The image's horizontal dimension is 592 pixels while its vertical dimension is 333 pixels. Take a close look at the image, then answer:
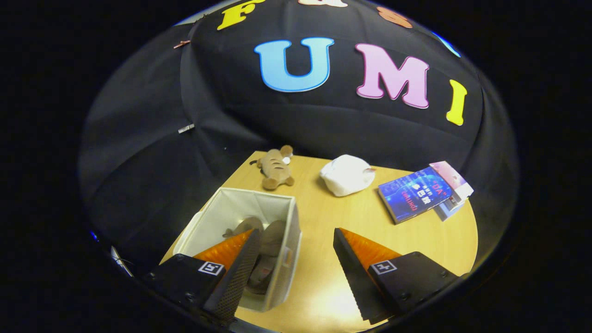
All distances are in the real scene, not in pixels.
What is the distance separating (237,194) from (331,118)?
52.9 centimetres

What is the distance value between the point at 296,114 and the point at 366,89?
0.346m

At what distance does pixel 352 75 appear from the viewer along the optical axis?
46.7 centimetres

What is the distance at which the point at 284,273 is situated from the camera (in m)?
0.206

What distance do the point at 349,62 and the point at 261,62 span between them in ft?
1.250

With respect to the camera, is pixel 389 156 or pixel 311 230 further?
pixel 389 156

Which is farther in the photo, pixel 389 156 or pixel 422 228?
pixel 389 156

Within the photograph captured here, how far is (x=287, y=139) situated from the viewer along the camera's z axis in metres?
0.763

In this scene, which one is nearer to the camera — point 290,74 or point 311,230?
point 311,230

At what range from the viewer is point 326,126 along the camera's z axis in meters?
0.661

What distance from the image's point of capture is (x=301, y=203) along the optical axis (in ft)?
1.645

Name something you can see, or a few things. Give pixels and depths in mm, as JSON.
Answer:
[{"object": "blue book", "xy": [414, 194], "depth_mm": 406}, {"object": "brown plush toy", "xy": [276, 167], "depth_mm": 567}, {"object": "wooden table", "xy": [330, 214], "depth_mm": 455}, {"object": "white fabric storage box", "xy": [282, 217], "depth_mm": 349}]

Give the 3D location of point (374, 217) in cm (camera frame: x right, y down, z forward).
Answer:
(23.5, 16.4, 42.1)

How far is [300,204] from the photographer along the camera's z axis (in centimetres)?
49.6

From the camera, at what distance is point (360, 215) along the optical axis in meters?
0.437

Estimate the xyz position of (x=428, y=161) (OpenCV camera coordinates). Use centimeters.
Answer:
(70.9, -6.9, 61.8)

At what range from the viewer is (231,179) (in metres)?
0.623

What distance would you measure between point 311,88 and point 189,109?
755 millimetres
